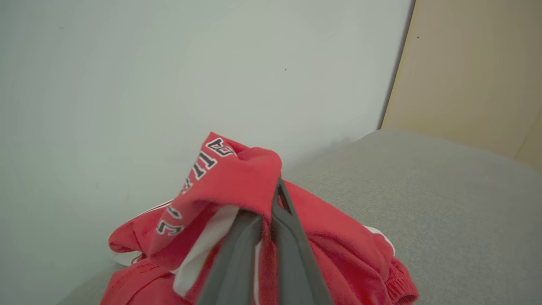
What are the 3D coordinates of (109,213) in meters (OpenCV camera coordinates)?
(-0.260, 0.073, 0.327)

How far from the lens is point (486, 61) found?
0.633 metres

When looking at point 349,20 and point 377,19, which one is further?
point 377,19

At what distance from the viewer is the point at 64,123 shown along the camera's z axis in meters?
0.246

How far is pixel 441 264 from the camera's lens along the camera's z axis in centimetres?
20.0

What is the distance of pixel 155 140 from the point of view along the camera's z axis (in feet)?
1.081

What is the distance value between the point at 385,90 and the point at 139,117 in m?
0.936

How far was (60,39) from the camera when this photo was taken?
0.215m

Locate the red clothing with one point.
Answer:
[237,178]

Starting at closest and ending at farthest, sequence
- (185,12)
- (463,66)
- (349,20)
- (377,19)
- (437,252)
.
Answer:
(437,252), (185,12), (349,20), (377,19), (463,66)

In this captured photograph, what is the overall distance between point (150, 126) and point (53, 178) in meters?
0.140

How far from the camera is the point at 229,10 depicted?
1.059 feet

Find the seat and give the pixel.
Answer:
(423, 191)

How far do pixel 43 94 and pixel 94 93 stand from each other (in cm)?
5.1

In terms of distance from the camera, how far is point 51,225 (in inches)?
10.92

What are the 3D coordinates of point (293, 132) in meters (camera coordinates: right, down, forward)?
(0.065, -0.100, 0.562)

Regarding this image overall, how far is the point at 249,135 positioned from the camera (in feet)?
1.508

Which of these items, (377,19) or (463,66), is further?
(463,66)

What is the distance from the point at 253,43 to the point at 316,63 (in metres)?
0.203
